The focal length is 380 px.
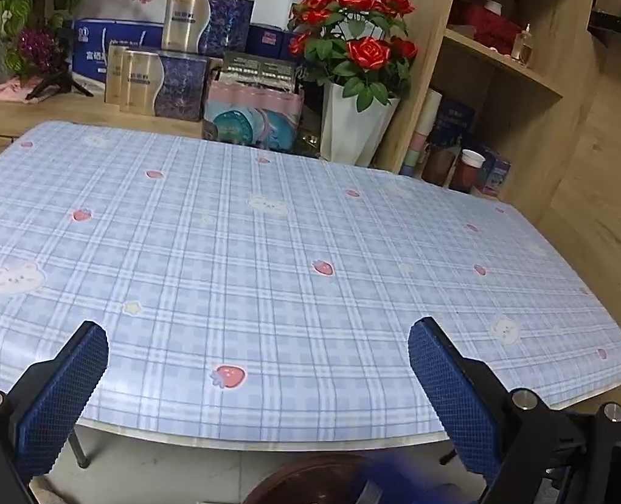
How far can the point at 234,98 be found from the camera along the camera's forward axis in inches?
27.57

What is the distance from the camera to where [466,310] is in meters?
0.494

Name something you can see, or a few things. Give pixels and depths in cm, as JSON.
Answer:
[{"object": "table", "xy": [234, 261], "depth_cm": 44.2}, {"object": "boxes", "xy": [161, 78], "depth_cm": 78.2}]

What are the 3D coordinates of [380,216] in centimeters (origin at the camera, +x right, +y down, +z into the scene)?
(12.3, -6.0, 64.7)

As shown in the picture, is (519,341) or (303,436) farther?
(519,341)

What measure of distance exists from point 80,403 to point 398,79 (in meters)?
0.817

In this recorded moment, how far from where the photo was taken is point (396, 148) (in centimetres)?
81.7

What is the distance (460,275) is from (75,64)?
108.4 centimetres

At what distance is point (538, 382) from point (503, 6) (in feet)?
3.414

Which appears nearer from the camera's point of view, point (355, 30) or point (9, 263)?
point (9, 263)

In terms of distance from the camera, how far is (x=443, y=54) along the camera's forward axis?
99.1cm

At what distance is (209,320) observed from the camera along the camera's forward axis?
0.359 metres

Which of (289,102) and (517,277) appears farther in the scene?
(289,102)

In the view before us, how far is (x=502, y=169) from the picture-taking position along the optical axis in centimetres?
97.7

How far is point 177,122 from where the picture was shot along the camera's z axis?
834 millimetres

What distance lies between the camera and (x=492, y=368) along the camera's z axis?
410mm

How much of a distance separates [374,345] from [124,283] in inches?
10.79

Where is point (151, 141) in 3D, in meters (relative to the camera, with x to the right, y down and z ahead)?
(-0.302, -0.210, 0.649)
